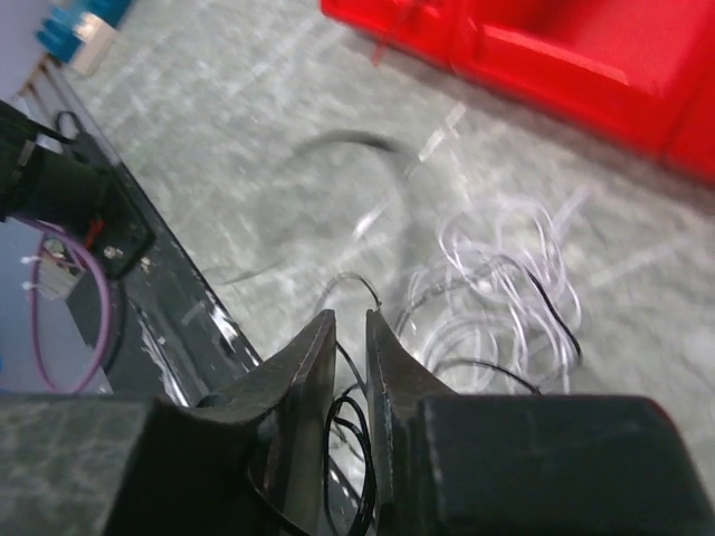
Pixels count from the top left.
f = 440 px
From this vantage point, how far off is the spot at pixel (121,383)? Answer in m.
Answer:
0.348
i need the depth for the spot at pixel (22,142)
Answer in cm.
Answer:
33.4
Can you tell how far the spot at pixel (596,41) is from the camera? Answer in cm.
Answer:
24.1
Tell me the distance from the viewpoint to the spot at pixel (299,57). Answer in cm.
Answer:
35.1
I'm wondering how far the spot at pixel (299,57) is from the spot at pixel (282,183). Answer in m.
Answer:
0.110
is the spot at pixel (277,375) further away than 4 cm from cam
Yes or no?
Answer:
Yes
